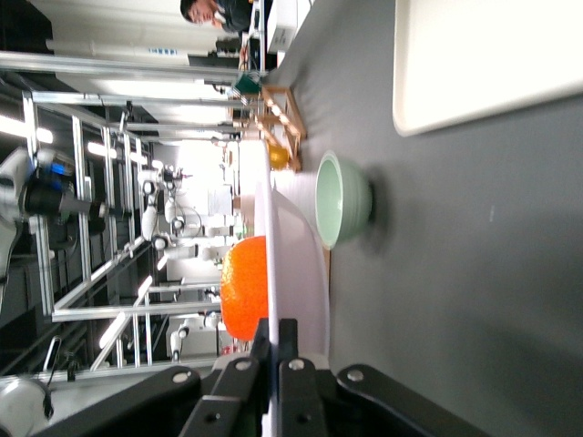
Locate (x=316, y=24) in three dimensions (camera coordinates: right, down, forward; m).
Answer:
(0.048, -0.416, 0.743)

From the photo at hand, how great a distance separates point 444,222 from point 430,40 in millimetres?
178

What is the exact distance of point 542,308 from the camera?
0.746 feet

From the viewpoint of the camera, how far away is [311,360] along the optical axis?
135 millimetres

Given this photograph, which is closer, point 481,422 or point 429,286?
point 481,422

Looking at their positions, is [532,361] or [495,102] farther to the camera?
[495,102]

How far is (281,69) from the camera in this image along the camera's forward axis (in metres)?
1.156

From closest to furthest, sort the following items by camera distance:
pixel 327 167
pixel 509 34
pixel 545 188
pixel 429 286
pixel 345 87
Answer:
1. pixel 545 188
2. pixel 509 34
3. pixel 429 286
4. pixel 327 167
5. pixel 345 87

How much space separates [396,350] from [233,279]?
0.307 m

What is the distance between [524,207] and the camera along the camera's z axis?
9.48 inches

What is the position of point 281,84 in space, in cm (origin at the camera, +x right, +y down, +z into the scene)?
(-4.0, -44.7, 115.9)

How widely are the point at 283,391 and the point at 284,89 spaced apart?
3.454 ft

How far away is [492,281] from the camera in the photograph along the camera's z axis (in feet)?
0.893

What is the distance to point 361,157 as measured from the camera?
52.5 centimetres

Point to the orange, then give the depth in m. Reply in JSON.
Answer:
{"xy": [244, 287], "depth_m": 0.191}

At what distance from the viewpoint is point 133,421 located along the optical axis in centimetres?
9.3

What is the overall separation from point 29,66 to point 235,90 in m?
0.748

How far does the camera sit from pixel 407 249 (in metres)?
0.399
